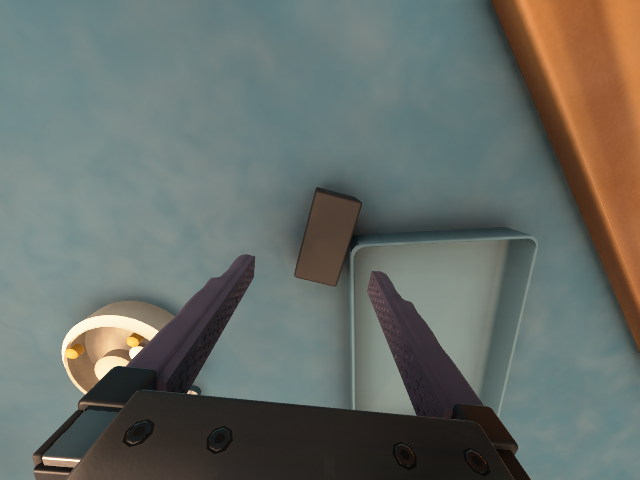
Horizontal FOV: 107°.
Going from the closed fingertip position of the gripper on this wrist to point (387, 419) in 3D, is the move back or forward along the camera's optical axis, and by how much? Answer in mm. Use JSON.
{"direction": "back", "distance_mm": 112}

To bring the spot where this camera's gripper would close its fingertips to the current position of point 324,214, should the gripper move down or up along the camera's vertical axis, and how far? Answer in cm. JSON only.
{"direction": "up", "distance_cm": 4.2}

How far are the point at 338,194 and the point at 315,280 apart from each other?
6.6 centimetres

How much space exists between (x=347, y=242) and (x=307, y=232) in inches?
1.18

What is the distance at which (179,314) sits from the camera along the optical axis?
94mm

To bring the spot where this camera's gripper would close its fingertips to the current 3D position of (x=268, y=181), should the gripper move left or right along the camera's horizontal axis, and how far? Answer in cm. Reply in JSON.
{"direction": "left", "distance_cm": 3.6}

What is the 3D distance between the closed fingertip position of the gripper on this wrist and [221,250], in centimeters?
8.9

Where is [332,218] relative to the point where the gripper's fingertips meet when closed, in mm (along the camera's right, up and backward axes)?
(14, 39, 1)

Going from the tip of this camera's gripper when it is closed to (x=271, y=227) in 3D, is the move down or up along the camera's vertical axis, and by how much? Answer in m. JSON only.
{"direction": "up", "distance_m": 0.034}

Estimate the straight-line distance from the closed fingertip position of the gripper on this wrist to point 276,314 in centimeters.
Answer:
8.1

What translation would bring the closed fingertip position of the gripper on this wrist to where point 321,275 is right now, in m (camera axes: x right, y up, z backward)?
(0.006, -0.003, -0.012)

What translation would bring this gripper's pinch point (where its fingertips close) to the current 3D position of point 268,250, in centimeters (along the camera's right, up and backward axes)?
(-3.9, 1.5, -3.7)

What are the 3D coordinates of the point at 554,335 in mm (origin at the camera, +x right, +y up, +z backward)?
(233, -95, -234)

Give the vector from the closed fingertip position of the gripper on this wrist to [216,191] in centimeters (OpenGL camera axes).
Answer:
(-7.8, 6.3, -2.2)

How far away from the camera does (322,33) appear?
0.522 ft

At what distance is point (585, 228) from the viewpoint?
7.95 inches

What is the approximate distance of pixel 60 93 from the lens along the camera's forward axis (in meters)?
0.167

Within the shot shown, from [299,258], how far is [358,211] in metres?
0.055

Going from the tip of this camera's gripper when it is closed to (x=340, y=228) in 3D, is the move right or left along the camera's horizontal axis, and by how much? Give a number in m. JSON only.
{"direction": "right", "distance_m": 0.020}

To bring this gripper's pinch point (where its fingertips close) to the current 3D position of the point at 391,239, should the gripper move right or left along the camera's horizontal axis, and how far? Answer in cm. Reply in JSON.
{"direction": "right", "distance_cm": 5.9}
